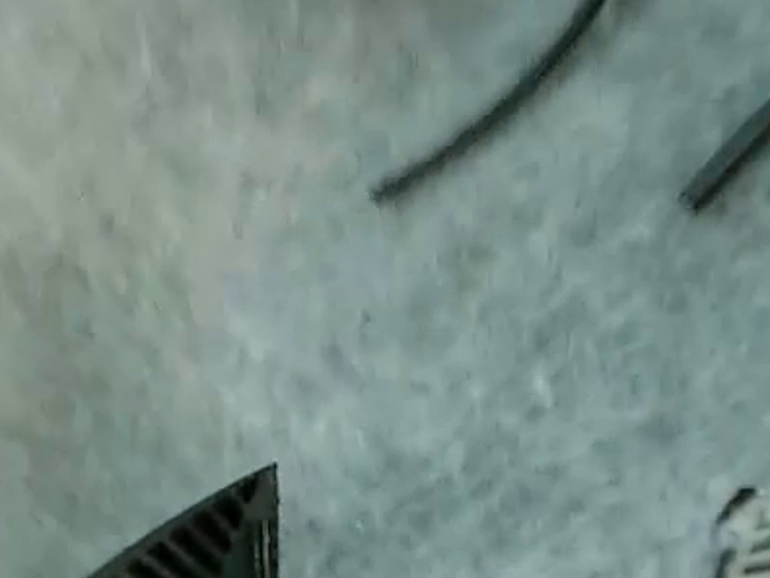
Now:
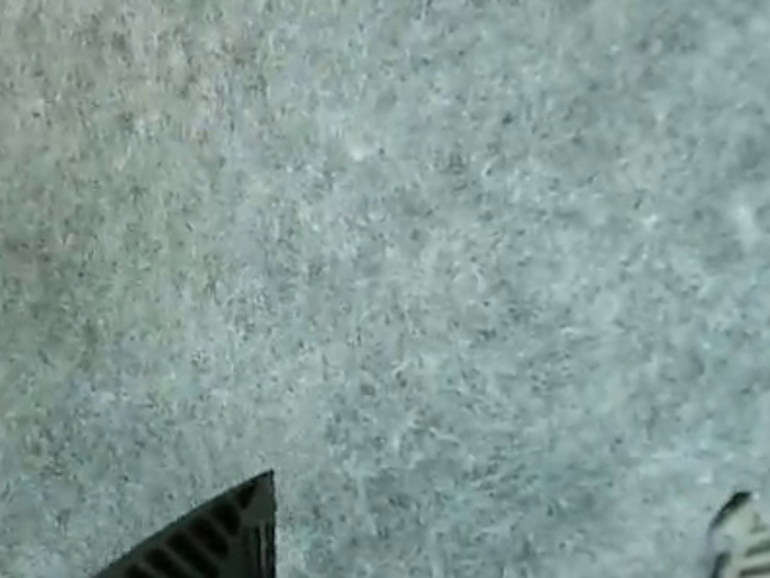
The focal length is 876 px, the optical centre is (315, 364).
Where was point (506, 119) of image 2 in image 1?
[366, 316]
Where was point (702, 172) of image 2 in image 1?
[510, 350]
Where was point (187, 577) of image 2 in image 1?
on the gripper
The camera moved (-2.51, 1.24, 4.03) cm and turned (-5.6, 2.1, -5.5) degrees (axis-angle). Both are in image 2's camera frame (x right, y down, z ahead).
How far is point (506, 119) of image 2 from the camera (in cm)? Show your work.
Same point in image 1: (366, 316)
Lens distortion: small
Without the rotation = (366, 316) rotated by (5.6, -2.1, 5.5) degrees = (343, 233)
Disparity in x = 343 - 506 = -163 px
Pixels from centre = 343 - 315 = 28 px
Depth = (focal length * move right - pixels from centre * move ahead) / disparity = (876 * (-2.51) - 28 * 4.03) / (-163) = (-2198.76 - 112.84) / (-163) = -2311.6 / (-163) = 14.2 cm
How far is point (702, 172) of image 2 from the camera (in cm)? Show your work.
Same point in image 1: (510, 350)
Lens distortion: small
Without the rotation = (510, 350) rotated by (5.6, -2.1, 5.5) degrees = (482, 282)
Disparity in x = 482 - 702 = -220 px
Pixels from centre = 482 - 315 = 167 px
Depth = (focal length * move right - pixels from centre * move ahead) / disparity = (876 * (-2.51) - 167 * 4.03) / (-220) = (-2198.76 - 673.01) / (-220) = -2871.77 / (-220) = 13.1 cm
